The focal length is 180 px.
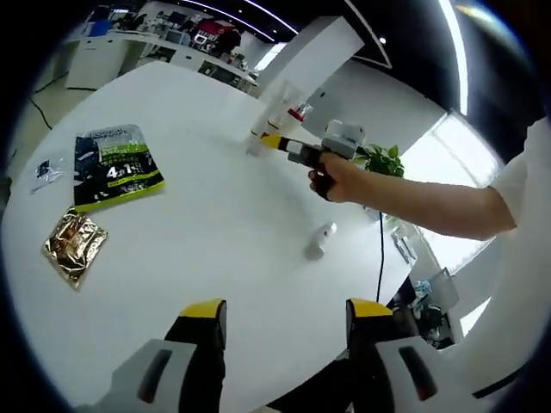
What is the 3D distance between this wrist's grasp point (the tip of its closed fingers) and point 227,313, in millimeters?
66

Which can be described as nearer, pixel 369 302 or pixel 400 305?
pixel 369 302

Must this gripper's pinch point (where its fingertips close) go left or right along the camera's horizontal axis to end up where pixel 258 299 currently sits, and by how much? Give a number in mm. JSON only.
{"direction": "left", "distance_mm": 24}

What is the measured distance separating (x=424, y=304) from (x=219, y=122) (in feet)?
6.29

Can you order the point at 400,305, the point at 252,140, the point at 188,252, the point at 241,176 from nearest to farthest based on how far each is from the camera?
the point at 188,252 < the point at 241,176 < the point at 252,140 < the point at 400,305

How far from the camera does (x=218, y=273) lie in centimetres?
16.8

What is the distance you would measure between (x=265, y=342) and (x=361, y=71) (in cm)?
401.7

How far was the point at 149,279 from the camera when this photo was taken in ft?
0.38

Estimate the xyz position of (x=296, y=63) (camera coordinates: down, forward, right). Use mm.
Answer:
(-2210, 1879, 183)

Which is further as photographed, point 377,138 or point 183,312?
point 377,138

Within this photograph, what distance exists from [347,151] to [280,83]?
2.60 m

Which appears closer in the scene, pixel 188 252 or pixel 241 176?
pixel 188 252

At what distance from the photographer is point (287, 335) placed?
6.66 inches

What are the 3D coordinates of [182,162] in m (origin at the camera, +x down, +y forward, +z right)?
(-0.082, 0.226, -0.146)

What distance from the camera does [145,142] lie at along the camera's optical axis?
194mm

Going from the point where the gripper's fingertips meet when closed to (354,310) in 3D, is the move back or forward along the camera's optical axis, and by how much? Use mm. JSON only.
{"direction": "back", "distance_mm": 36}

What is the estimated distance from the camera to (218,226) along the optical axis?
0.670 ft

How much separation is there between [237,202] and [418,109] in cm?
308.1

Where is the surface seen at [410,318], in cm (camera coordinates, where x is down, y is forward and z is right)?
(81.3, 104.2, 102.6)

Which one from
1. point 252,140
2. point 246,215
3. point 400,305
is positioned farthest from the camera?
point 400,305

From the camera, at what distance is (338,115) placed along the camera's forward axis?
2724mm

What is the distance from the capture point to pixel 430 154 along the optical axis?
1760 mm

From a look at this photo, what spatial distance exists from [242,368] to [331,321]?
14.7 cm

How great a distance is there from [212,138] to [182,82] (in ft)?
1.31

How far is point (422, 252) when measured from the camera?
1727 millimetres

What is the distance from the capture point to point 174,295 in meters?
0.12

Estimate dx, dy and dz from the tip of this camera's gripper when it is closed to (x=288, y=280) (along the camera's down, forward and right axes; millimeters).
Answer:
(29, 99, 9)
